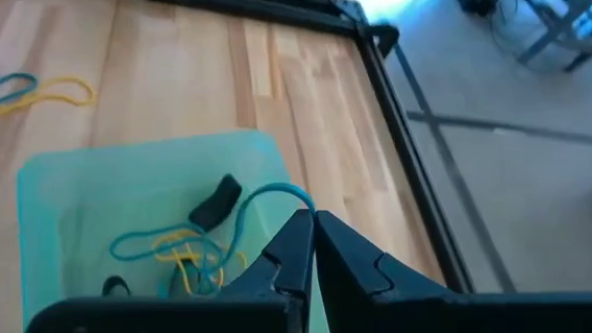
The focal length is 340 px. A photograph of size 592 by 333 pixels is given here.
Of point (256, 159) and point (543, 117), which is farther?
point (543, 117)

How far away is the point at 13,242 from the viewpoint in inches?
9.71

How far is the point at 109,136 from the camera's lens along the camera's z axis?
320 mm

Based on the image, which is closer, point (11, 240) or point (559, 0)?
point (11, 240)

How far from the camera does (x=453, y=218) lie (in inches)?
63.97

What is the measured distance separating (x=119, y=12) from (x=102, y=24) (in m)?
0.032

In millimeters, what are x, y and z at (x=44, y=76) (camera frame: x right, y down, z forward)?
(-251, -89, 330)

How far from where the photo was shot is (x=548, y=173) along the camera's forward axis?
81.62 inches

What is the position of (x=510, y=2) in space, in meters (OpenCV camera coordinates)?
(1.974, -1.507, 3.164)

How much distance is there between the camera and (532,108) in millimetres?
2448

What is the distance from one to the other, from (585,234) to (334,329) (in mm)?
2400

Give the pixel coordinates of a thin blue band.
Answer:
(280,187)

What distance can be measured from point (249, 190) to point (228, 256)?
7.2 cm

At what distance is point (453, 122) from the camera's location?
2.054 meters

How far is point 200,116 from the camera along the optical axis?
1.212ft

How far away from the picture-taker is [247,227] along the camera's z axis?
1.043ft

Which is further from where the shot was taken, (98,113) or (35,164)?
(98,113)

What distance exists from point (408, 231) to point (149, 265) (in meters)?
0.266
